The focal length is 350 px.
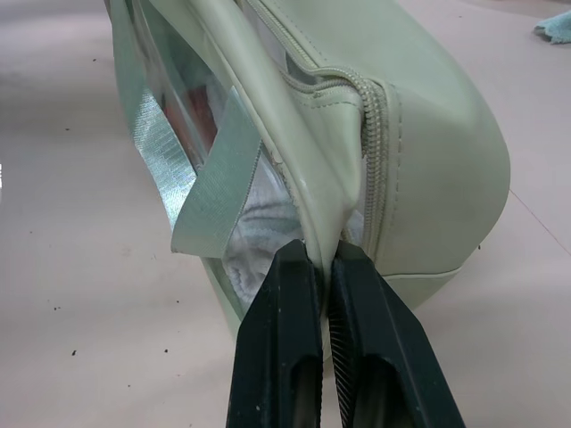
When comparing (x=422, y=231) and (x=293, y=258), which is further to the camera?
(x=422, y=231)

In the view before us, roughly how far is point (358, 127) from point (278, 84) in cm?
2.2

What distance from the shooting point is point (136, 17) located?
0.178 metres

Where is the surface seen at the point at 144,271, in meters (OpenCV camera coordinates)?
(-0.085, 0.037, 0.219)

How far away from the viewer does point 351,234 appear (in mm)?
97

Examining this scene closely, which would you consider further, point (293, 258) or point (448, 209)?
point (448, 209)

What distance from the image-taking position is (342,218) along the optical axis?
3.32 inches

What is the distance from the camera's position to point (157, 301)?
209 mm

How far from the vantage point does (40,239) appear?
9.06 inches

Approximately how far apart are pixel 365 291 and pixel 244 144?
0.048 meters

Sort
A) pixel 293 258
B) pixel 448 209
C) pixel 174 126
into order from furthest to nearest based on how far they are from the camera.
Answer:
1. pixel 174 126
2. pixel 448 209
3. pixel 293 258

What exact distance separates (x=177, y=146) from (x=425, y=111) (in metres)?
0.136

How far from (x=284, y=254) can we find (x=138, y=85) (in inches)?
6.33

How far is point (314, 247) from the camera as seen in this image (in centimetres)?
8.0

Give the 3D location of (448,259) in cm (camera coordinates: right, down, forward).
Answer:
(5.9, 1.7, 12.5)

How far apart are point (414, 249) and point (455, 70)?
5.7 centimetres

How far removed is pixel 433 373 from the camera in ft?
0.194

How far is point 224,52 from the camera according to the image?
0.089 metres

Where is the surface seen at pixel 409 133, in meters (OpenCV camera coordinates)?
(0.033, -0.020, 0.090)

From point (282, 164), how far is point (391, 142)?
0.095 ft

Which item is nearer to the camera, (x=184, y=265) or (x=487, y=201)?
(x=487, y=201)

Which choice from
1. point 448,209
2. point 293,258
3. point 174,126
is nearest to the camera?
point 293,258

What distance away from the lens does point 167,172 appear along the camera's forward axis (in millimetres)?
189
